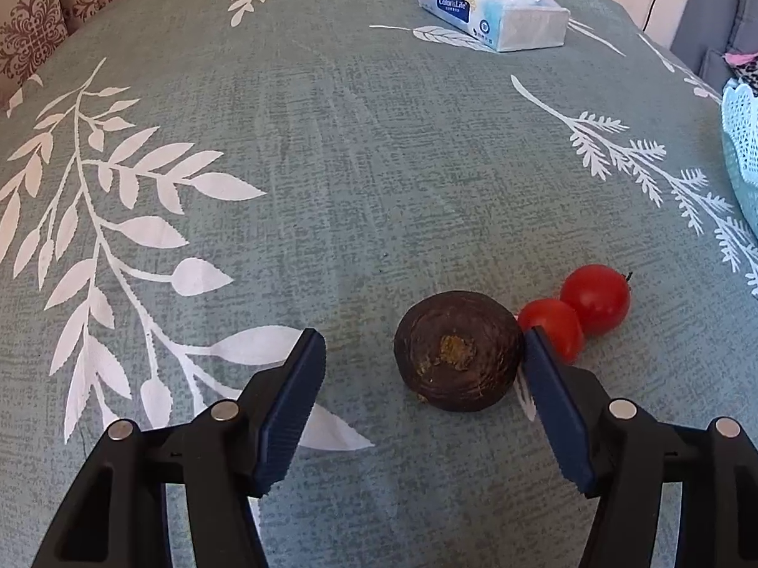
**Question:** Does the dark brown wrinkly fruit located at (458, 345) come in narrower than 3 centimeters?
**Answer:** No.

**Question:** Camera-relative depth: does the dark brown wrinkly fruit located at (458, 345) move closer or farther to get to the tissue box located at (476, 2)?
**Answer:** Farther.

**Question:** On the screen, to get to the tissue box located at (476, 2), which vertical direction does the dark brown wrinkly fruit located at (458, 345) need to take?
**Answer:** Up.

